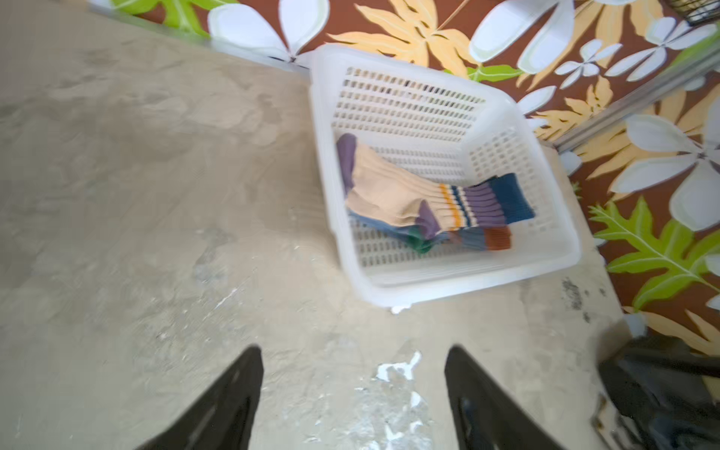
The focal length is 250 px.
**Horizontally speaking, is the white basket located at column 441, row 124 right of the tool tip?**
yes

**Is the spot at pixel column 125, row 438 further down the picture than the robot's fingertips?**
Yes.

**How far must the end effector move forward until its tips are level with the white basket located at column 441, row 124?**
Estimated 37.2 cm.

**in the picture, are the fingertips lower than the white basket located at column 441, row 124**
Yes.

